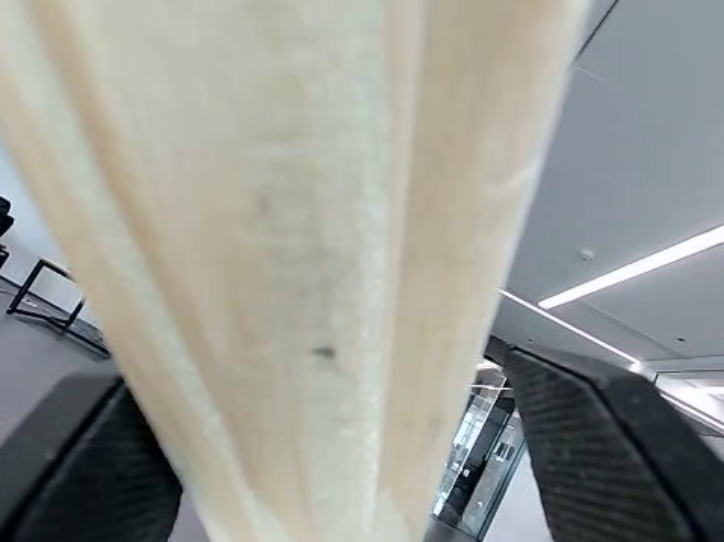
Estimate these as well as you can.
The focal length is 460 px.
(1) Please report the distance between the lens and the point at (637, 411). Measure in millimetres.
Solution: I'd estimate 61 millimetres.
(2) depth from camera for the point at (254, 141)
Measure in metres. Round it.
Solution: Close to 0.04 metres.
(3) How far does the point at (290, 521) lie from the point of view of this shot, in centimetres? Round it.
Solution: Maybe 7 centimetres.
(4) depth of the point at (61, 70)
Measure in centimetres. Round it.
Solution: About 4 centimetres.
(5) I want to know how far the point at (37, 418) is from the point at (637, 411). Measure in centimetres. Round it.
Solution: They're about 8 centimetres apart.
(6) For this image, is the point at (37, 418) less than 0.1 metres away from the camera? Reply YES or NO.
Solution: YES
